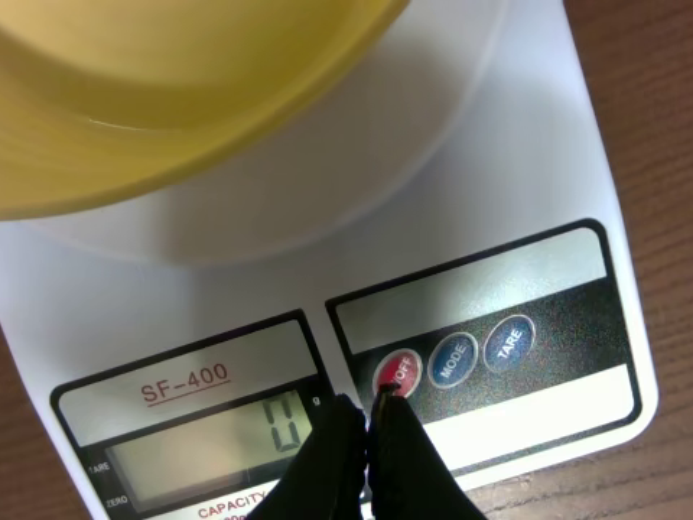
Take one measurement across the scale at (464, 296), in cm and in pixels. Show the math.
Actual span ~ 15.0 cm
Edge pixels: (42, 420), (616, 199)
Apparent span = sqrt((616 - 42)**2 + (420 - 199)**2) = 615 px
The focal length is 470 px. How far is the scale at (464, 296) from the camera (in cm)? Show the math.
Depth = focal length * actual span / apparent span = 470 * 15.0 / 615 = 11.5 cm
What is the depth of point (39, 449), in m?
0.138
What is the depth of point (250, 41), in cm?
9.5
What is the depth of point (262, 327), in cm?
11.2
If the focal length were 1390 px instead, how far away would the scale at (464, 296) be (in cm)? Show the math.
Depth = focal length * actual span / apparent span = 1390 * 15.0 / 615 = 33.9 cm
